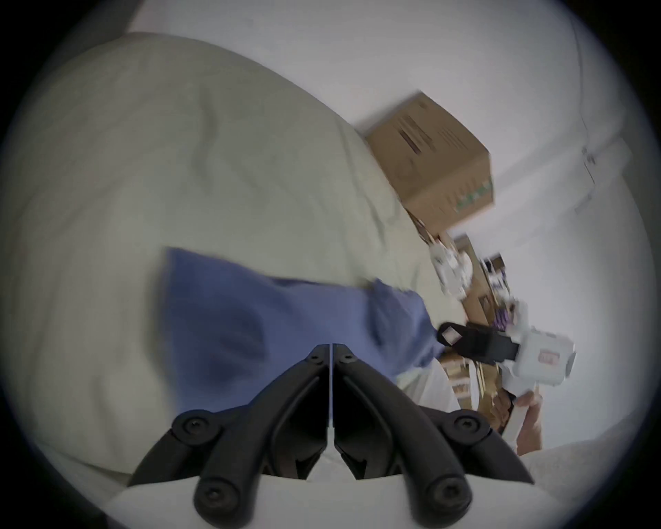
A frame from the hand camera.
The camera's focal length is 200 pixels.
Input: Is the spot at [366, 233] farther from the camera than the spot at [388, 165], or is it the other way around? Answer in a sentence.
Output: It's the spot at [388, 165].
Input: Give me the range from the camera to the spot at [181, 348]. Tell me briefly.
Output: Approximately 4.2 inches.
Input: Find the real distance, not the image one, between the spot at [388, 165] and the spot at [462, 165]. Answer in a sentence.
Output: My estimate is 15.6 inches.
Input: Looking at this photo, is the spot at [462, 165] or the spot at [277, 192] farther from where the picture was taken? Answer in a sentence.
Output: It's the spot at [462, 165].
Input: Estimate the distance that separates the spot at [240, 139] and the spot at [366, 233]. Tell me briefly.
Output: Somewhere around 12.1 inches.
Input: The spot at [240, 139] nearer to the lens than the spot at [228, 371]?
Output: nope
